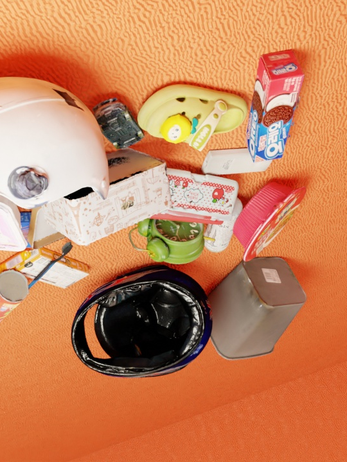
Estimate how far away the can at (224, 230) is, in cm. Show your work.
Endpoints: (238, 197), (212, 252)
Actual size ~ 12.7 cm
Apparent size = sqrt((238 - 212)**2 + (252 - 197)**2) = 61 px
Focal length ~ 590 px
Depth = focal length * actual size / apparent size = 590 * 12.7 / 61 = 122.8 cm
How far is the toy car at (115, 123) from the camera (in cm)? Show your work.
Endpoints: (102, 101), (131, 145)
Actual size ~ 8.1 cm
Apparent size = sqrt((131 - 102)**2 + (145 - 101)**2) = 53 px
Depth = focal length * actual size / apparent size = 590 * 8.1 / 53 = 90.2 cm
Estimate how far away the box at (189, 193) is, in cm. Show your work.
Endpoints: (166, 174), (238, 187)
Actual size ~ 13.6 cm
Apparent size = sqrt((238 - 166)**2 + (187 - 174)**2) = 73 px
Depth = focal length * actual size / apparent size = 590 * 13.6 / 73 = 109.9 cm
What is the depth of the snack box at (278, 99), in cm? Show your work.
Endpoints: (285, 50), (263, 160)
Actual size ~ 18.5 cm
Apparent size = sqrt((285 - 263)**2 + (160 - 50)**2) = 112 px
Depth = focal length * actual size / apparent size = 590 * 18.5 / 112 = 97.5 cm
